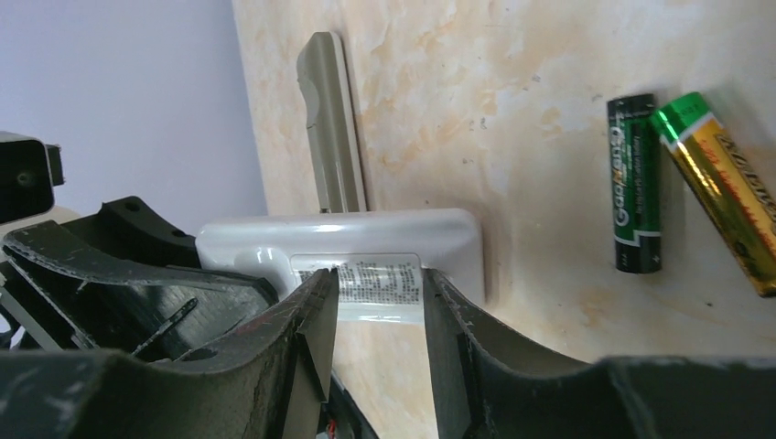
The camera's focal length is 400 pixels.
Which way is the green-black battery at (634, 146), left or right of the gripper jaws? Answer in JSON.
=> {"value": "right"}
Quick one: depth of the gold-orange battery at (723, 180)? Measure in centimetres. Answer in JSON.
=> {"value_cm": 7.7}
Is the gold-orange battery at (723, 180) left or right of the gripper, and by how much? Measure in centimetres. Answer in JSON. Use signs: + is right.
=> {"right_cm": 7.0}
The green-black battery at (634, 146) — depth? Measure in centimetres. Answer in JSON.
=> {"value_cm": 9.1}
